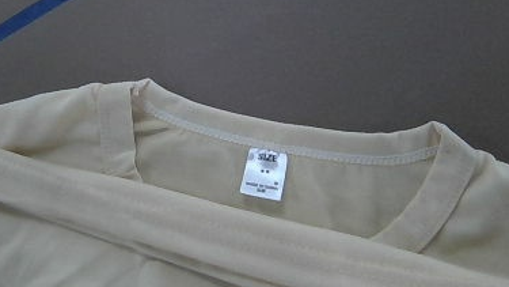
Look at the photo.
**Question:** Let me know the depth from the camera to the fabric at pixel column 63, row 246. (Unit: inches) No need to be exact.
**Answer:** Its depth is about 13 in.

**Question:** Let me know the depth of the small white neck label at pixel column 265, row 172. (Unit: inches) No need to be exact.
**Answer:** Its depth is about 13 in.

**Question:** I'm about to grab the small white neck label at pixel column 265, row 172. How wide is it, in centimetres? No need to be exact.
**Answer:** I'd estimate 2 cm.

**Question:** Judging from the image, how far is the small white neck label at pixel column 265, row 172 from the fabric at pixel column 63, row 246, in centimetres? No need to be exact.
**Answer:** I'd say 11 cm.

